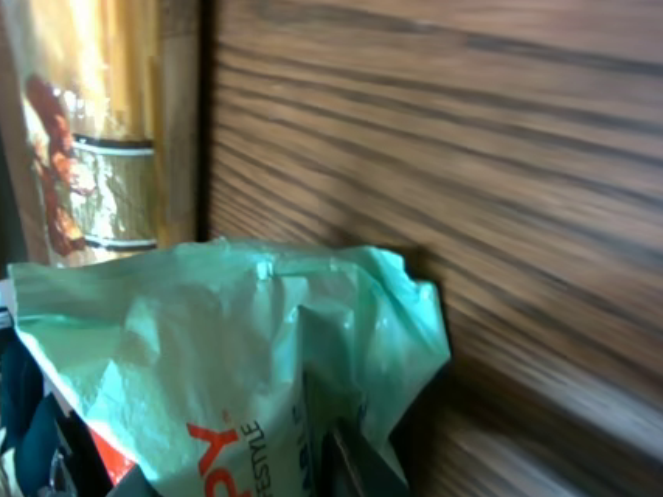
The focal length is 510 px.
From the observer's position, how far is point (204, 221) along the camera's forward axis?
0.15 metres

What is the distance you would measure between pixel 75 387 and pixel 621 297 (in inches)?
3.00

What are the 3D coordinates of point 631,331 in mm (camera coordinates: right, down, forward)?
(39, 11, 72)

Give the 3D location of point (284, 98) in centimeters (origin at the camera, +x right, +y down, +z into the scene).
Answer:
(-1.0, -3.2, 10.8)

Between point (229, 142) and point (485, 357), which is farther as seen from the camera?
point (229, 142)

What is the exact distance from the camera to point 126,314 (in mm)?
77

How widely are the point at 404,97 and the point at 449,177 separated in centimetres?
1.6

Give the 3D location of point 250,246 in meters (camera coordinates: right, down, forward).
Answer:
(-0.015, 0.000, 0.092)

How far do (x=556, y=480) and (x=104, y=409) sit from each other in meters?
0.07

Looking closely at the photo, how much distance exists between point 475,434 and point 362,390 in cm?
2.2

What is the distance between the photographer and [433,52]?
0.08 m

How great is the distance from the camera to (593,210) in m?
0.07

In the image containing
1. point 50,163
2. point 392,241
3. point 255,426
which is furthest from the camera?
point 50,163

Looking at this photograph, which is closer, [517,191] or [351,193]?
[517,191]

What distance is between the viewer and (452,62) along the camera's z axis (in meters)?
0.08

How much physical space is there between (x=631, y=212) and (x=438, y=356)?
39mm

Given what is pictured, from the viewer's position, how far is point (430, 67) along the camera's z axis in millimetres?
82

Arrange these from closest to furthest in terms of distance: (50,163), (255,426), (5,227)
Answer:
1. (255,426)
2. (50,163)
3. (5,227)

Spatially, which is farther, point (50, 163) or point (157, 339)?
point (50, 163)

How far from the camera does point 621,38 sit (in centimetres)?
6.4

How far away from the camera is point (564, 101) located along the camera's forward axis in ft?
0.23

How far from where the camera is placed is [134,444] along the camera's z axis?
2.59 inches

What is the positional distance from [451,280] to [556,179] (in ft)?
0.08
